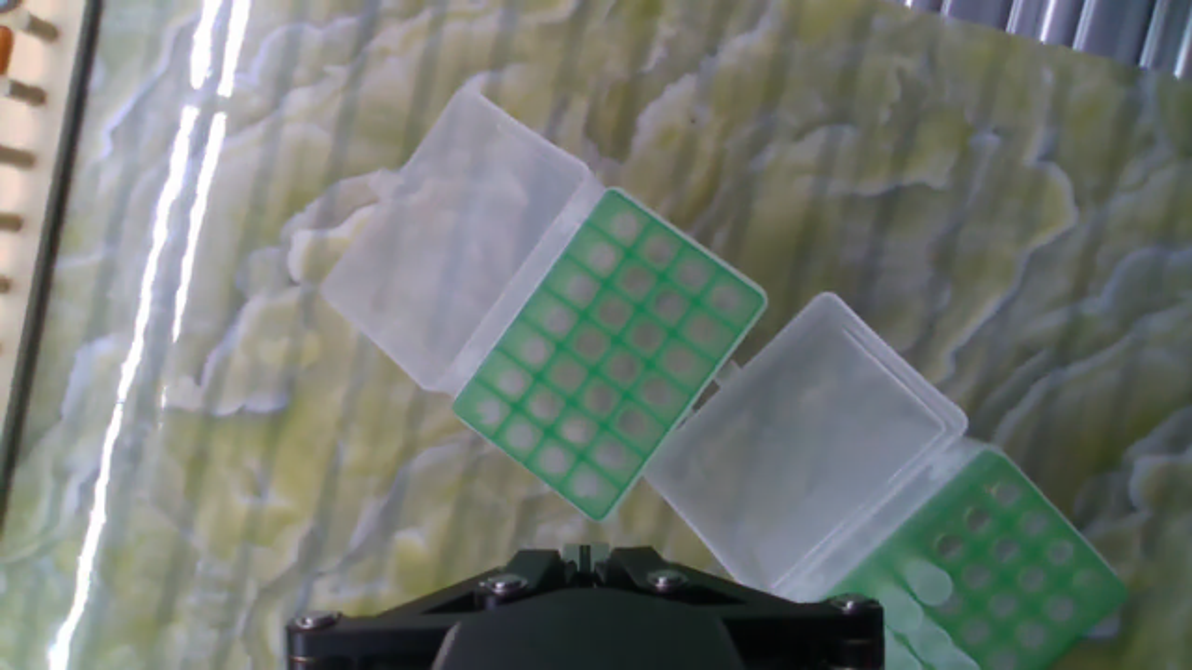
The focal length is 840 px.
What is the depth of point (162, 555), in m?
0.512
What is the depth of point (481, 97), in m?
0.490
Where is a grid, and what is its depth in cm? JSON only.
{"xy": [636, 319], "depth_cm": 36.1}
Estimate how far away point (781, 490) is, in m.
0.495
